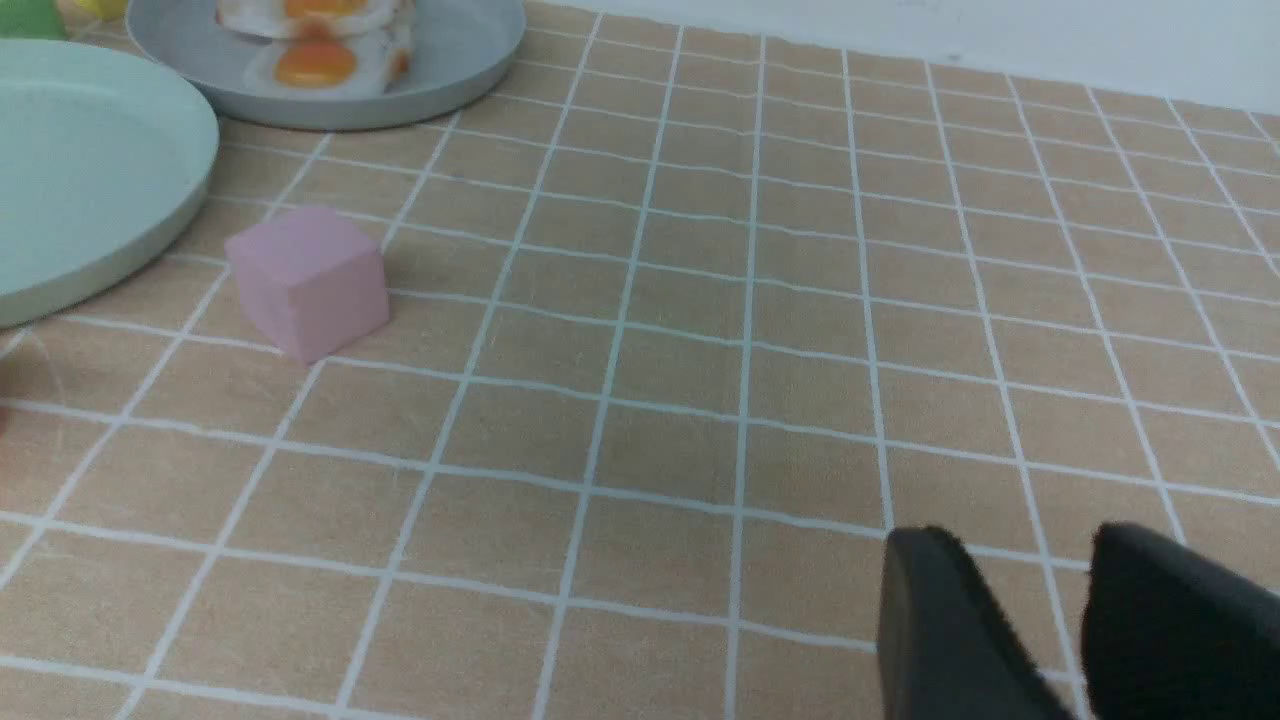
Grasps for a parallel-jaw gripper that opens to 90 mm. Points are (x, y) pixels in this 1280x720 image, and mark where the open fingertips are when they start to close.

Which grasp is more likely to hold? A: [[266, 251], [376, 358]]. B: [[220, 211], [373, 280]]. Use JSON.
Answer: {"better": "A", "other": "finger_hits_object"}

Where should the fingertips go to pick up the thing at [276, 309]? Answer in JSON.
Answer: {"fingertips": [[216, 268], [371, 369]]}

